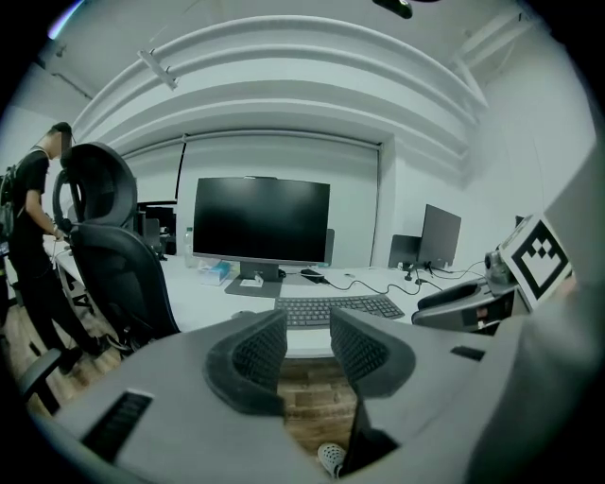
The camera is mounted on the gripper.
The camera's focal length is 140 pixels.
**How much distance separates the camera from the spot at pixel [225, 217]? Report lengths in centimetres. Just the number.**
49.8

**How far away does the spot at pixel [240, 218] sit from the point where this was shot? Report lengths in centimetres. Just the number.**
50.4

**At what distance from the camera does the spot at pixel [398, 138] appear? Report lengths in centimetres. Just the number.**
84.8

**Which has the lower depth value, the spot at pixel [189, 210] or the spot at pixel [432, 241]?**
spot at pixel [432, 241]

